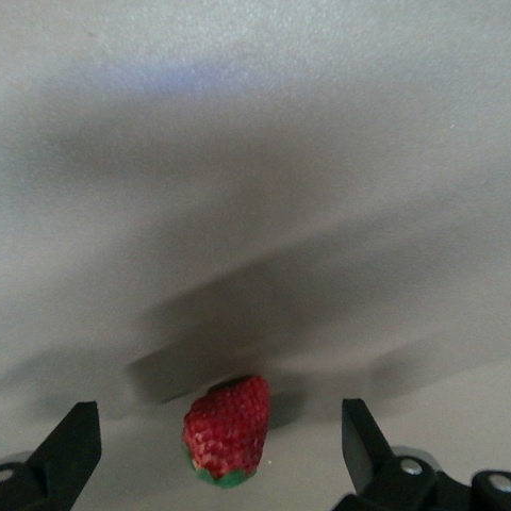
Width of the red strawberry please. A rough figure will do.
Roughly 3 cm

